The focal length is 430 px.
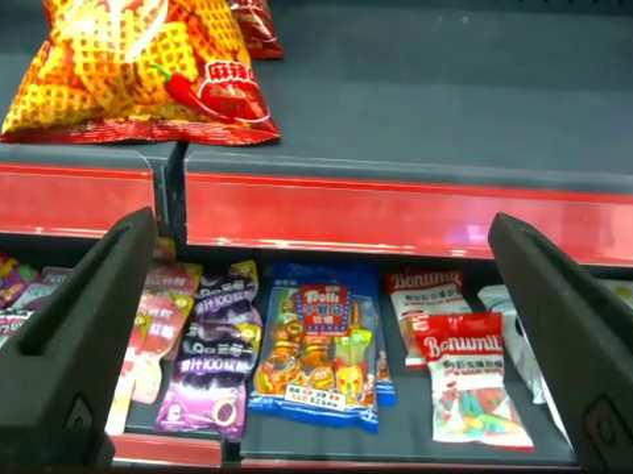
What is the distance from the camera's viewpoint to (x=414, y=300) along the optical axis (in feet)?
1.886

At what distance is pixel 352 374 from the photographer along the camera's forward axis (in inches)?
19.13

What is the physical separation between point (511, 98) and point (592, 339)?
0.232m

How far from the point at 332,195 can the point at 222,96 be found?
0.235ft

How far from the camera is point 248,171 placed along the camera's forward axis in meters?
0.207

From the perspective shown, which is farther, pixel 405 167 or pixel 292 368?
pixel 292 368

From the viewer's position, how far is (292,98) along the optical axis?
0.861 ft

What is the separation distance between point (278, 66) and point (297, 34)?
60mm

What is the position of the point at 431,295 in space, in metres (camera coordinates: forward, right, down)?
(0.579, 0.150, 0.078)

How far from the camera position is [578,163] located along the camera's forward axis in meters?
0.225

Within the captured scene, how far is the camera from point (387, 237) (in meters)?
0.212

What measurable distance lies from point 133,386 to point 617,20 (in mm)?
595

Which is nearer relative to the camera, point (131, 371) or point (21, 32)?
point (21, 32)

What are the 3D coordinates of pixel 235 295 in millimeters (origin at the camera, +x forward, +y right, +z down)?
(564, -108, 78)

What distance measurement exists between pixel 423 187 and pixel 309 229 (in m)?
0.057

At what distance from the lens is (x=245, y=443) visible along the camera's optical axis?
449mm

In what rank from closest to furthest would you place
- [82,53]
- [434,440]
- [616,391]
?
1. [616,391]
2. [82,53]
3. [434,440]

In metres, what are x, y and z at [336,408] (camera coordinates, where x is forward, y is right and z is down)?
(0.461, 0.021, 0.184)

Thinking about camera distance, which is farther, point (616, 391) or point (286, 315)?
point (286, 315)

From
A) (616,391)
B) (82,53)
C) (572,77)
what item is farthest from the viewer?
(572,77)

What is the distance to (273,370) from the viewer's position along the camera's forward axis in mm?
482

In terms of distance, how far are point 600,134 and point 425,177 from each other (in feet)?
0.389

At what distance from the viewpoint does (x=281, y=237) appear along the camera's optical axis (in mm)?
211
